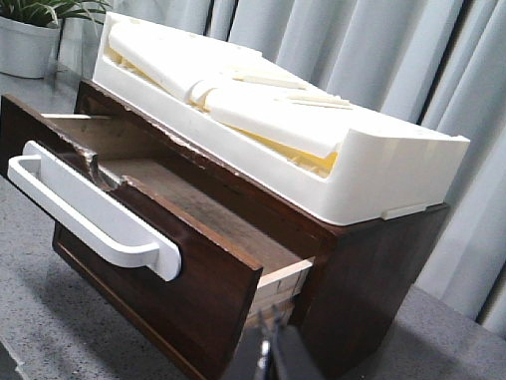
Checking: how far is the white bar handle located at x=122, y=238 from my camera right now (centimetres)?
37.0 centimetres.

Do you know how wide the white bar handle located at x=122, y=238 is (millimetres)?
39 millimetres.

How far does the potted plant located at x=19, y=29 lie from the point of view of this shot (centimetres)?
113.5 centimetres.

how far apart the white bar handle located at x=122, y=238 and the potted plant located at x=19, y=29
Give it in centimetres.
101.4 centimetres.

